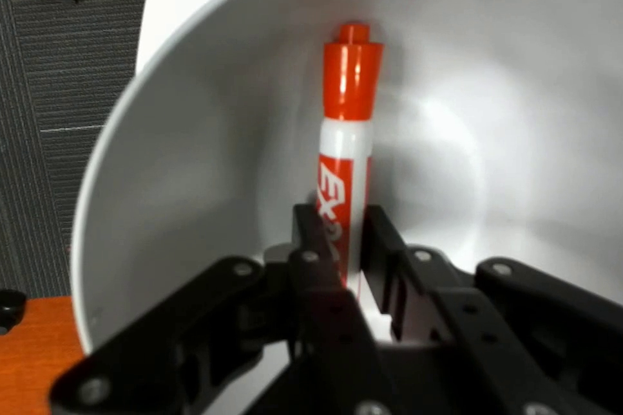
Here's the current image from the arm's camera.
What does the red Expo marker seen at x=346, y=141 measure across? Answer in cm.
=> About 1.6 centimeters, judging by the image.
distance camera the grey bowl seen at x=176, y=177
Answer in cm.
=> Its depth is about 13.4 centimeters.
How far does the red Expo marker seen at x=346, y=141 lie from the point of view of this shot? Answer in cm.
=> The camera is 14.6 centimeters from the red Expo marker seen at x=346, y=141.
